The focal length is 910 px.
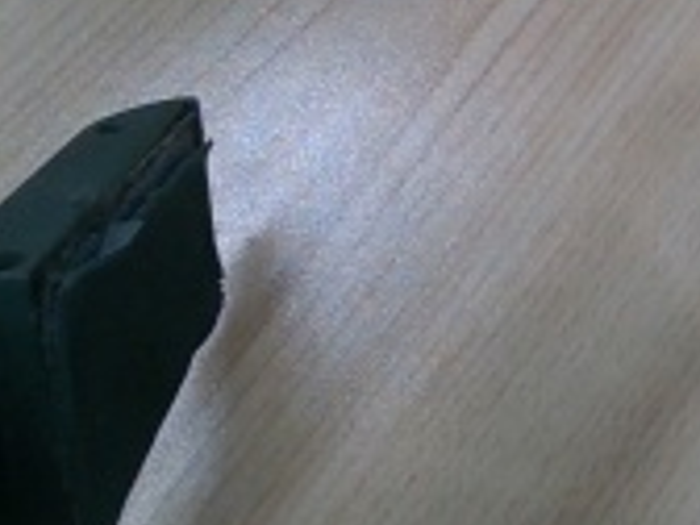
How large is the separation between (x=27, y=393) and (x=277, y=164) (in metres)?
0.06

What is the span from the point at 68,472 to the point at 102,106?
66 millimetres

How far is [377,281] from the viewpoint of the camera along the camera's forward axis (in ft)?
0.41

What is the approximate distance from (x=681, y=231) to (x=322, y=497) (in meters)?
0.06

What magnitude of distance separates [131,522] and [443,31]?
77mm

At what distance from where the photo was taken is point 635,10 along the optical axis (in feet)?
0.42

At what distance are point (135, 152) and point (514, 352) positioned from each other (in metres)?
0.06

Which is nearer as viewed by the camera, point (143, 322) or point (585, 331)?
point (143, 322)

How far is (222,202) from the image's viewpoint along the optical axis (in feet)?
0.41

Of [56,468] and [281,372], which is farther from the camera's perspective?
[281,372]

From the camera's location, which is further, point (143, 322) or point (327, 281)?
point (327, 281)

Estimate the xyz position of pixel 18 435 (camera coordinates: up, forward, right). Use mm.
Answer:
(-13, 76, -25)

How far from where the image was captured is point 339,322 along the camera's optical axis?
4.83 inches

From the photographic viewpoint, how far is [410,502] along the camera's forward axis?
0.388 ft

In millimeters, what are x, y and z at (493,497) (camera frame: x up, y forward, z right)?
(-30, 118, 19)

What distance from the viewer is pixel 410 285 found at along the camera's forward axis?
0.12m

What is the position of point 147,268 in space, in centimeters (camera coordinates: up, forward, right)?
(0.0, 8.8, -1.8)

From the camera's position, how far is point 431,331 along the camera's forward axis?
0.400ft

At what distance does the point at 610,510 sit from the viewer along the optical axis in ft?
0.38

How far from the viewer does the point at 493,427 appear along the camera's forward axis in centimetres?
11.9
